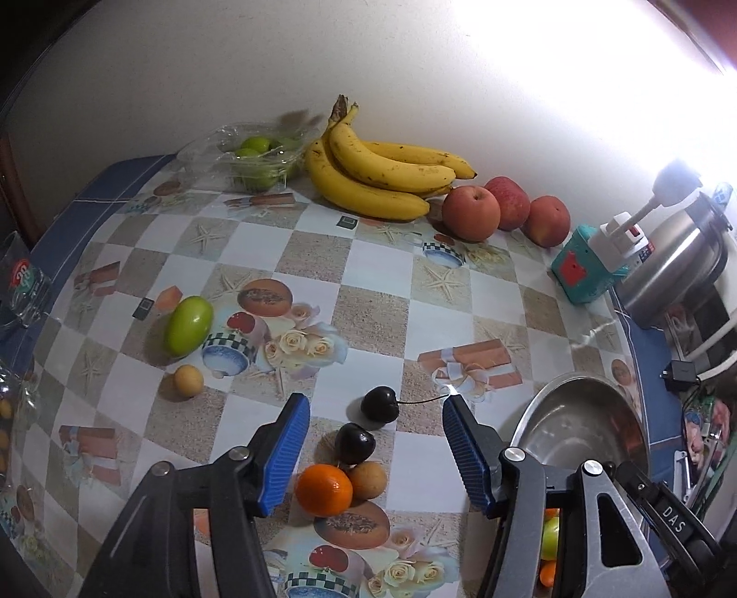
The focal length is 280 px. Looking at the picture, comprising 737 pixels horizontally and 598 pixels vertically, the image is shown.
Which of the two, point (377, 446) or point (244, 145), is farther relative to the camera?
point (244, 145)

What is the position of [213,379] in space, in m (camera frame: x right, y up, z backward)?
(-0.127, -0.044, -0.197)

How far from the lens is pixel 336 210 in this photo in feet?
1.05

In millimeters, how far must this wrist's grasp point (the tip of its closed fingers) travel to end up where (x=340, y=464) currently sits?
85

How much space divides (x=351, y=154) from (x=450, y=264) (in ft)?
0.56

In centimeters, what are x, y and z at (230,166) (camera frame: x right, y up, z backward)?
(-18.5, 20.5, -29.1)

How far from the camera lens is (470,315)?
0.27 meters

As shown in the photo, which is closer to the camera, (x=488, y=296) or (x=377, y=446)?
(x=377, y=446)

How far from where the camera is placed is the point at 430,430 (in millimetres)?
206

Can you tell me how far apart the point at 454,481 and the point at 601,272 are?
0.946 ft

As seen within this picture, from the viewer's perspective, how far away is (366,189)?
11.83 inches

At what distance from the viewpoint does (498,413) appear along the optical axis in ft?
0.72

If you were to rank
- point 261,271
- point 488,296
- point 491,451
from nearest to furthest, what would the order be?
1. point 491,451
2. point 261,271
3. point 488,296

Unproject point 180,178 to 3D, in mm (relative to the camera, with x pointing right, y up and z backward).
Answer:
(-306, 232, -327)

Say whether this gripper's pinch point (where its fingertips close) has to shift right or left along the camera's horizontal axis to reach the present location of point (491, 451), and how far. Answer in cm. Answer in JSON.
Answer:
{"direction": "right", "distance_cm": 3.7}

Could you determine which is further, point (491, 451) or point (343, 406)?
point (343, 406)

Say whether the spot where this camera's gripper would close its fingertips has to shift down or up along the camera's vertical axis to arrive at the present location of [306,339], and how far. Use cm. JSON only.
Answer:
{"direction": "up", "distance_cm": 2.2}

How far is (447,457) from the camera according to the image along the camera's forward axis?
7.71 inches

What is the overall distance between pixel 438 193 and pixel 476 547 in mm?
391

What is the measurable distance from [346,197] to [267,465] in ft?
0.98

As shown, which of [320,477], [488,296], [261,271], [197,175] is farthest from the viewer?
[197,175]

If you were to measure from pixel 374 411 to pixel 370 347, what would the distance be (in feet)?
0.19

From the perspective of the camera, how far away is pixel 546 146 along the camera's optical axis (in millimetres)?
316

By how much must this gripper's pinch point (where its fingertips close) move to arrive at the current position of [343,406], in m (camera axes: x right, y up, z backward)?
(-0.022, -0.027, -0.075)

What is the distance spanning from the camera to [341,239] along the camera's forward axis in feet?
0.95

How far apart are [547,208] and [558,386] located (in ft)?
0.88

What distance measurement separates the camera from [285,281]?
0.25m
